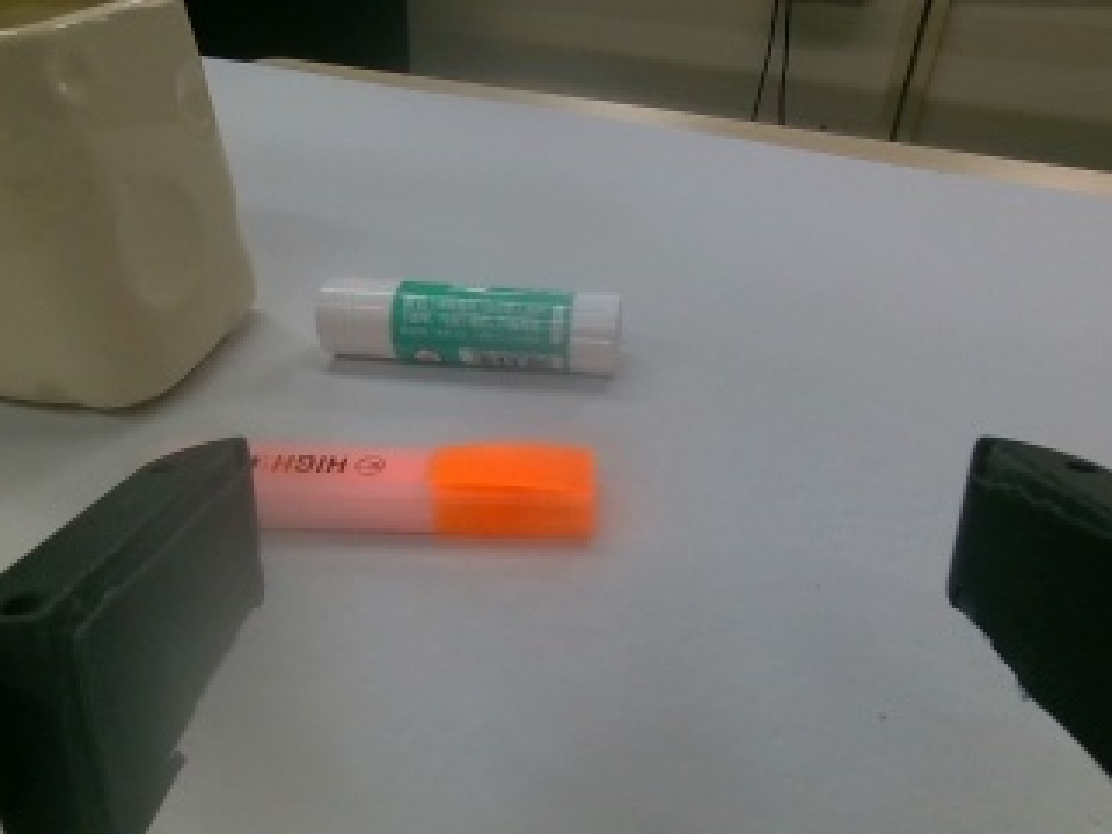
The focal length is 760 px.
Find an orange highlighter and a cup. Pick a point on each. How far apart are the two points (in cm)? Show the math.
Orange highlighter: at (425, 488), depth ≈ 18.3 cm
Cup: at (43, 192), depth ≈ 18.3 cm
Difference across the image ≈ 11.8 cm
Depth difference = 18.3 - 18.3 = 0.0 cm
Total distance = √(difference across the image² + depth difference²) = √(11.8² + 0.0²) = 11.8 cm
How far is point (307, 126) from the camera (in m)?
0.454
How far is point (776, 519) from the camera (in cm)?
19.0
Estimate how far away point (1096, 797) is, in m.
0.135
